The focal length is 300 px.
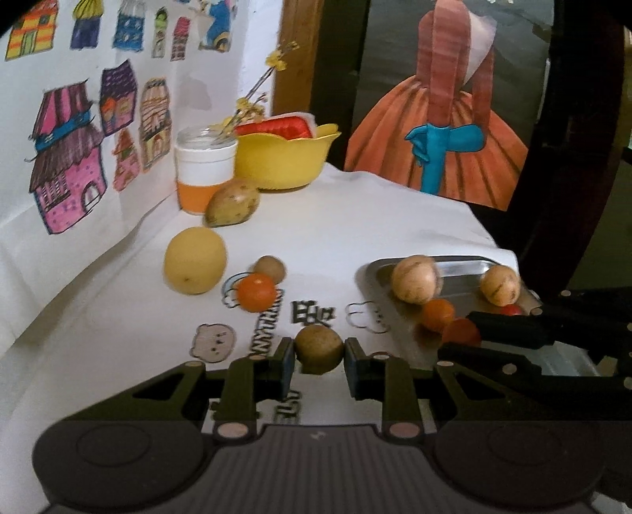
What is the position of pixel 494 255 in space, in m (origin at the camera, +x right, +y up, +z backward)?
(0.254, 0.029, -0.369)

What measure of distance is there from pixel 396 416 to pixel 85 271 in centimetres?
26.6

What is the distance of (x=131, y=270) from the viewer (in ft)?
0.824

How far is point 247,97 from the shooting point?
34.1 cm

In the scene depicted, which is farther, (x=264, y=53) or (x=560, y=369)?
(x=264, y=53)

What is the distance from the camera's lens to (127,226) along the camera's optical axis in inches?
9.48

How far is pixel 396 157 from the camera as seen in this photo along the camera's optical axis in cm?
78.3

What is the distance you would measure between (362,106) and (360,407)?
0.759m

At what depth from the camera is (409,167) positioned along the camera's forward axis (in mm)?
799

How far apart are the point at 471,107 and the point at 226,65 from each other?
67.6cm

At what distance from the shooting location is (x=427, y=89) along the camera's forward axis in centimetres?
65.2

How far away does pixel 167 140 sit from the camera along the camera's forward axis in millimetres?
296

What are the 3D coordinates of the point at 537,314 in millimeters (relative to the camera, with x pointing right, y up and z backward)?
(122, -22, -130)

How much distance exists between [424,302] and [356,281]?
2.83 inches

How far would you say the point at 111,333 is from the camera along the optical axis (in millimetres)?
188

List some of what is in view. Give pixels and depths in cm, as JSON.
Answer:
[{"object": "tray", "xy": [462, 269], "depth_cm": 32.1}, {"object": "white-and-orange jar", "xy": [206, 174], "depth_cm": 33.0}, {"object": "small orange fruit", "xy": [437, 314], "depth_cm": 23.0}, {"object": "mottled mango", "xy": [232, 203], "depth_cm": 32.7}, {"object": "yellow bowl", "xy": [283, 160], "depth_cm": 39.2}, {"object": "yellow citrus", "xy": [196, 266], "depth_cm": 21.8}]

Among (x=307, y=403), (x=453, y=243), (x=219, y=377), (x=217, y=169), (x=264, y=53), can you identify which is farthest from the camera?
(x=264, y=53)

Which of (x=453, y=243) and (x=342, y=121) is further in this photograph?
(x=342, y=121)
